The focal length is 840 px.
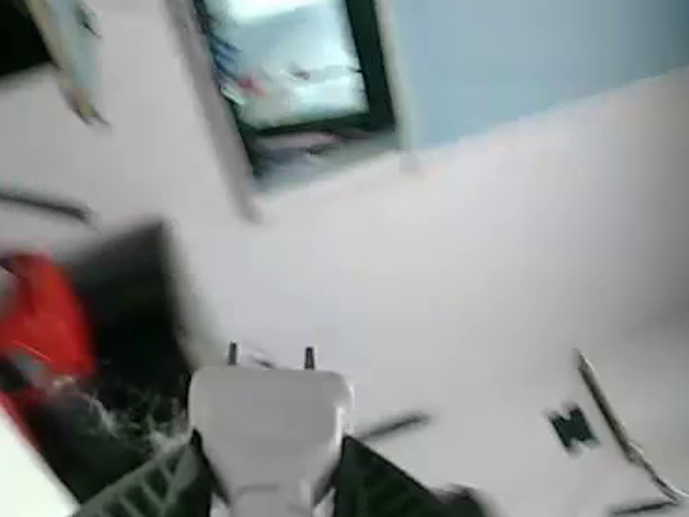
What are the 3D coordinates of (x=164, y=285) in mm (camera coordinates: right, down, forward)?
(-445, 66, 2050)

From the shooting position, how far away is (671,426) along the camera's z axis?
8.606 ft

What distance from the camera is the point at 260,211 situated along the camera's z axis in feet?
6.72

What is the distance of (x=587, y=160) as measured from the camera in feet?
7.22

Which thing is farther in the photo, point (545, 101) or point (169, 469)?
point (545, 101)

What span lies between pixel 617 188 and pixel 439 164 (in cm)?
51.3

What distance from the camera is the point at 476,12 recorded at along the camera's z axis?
1859mm

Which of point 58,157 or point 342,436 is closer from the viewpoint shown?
point 342,436

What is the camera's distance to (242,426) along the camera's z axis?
0.399ft

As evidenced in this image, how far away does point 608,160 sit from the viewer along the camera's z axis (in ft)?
7.28

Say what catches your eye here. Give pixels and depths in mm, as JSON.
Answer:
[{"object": "white two-prong plug", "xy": [272, 408], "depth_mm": 125}]

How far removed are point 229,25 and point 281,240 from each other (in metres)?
0.57

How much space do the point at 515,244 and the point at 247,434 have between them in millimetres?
2239

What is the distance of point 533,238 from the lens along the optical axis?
231.6cm

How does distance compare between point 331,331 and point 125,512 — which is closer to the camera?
point 125,512

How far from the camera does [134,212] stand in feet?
6.45

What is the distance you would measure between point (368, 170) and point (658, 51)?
0.71m

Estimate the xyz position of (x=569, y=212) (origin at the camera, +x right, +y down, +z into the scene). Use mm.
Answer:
(585, -118, 2291)
